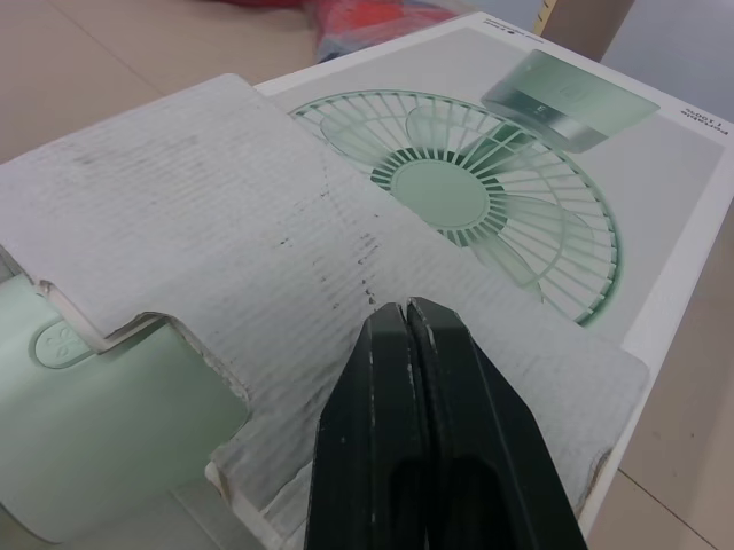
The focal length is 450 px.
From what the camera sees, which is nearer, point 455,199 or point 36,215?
point 36,215

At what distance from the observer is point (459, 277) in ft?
0.39

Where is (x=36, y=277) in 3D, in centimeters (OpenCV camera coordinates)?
(-7.2, 0.0, 9.9)

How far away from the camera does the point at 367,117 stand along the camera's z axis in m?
0.16

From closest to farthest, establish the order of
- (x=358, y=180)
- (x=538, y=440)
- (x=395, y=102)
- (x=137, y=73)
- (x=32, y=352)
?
(x=538, y=440) → (x=32, y=352) → (x=358, y=180) → (x=395, y=102) → (x=137, y=73)

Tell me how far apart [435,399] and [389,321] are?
2.9 cm

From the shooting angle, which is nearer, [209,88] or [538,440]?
[538,440]

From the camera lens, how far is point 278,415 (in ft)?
0.29

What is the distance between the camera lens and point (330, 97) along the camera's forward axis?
0.16m

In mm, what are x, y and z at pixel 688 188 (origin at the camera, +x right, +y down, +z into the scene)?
(119, -32, 164)

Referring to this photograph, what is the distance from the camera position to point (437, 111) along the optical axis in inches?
6.50

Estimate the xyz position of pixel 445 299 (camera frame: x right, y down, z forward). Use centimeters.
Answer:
(2.0, 0.6, 11.2)

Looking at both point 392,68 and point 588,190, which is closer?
point 588,190

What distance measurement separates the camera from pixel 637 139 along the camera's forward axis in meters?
0.18

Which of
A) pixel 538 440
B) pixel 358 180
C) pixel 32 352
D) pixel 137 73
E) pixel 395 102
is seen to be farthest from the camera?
pixel 137 73

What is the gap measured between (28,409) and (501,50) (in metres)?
0.22

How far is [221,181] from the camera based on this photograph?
12.4 centimetres

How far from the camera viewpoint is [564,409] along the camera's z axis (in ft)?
0.31

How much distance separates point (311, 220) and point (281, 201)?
10 mm

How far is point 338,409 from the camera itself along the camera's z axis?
0.07m

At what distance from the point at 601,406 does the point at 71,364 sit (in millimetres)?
114

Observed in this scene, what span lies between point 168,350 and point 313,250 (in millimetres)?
41

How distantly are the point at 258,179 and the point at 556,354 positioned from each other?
0.09 metres
